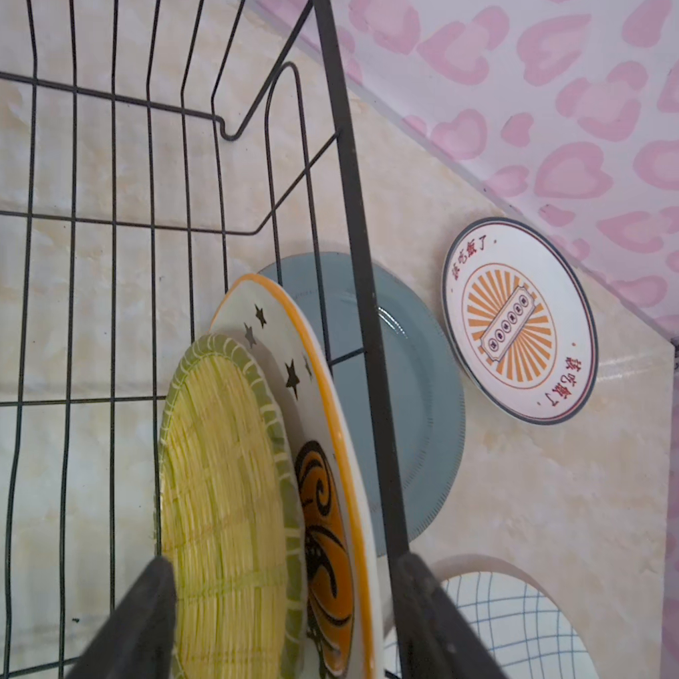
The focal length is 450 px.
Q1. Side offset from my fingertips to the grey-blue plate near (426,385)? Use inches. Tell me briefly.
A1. My estimate is 5.1 inches right.

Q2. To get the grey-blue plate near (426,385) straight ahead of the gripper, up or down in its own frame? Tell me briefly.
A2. The gripper should go down.

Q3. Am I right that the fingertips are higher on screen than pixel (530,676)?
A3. Yes.

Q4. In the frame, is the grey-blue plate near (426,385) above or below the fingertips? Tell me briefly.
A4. The grey-blue plate near (426,385) appears above the fingertips in the frame.

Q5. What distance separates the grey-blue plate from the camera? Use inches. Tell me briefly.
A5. It's roughly 15.4 inches from the lens.

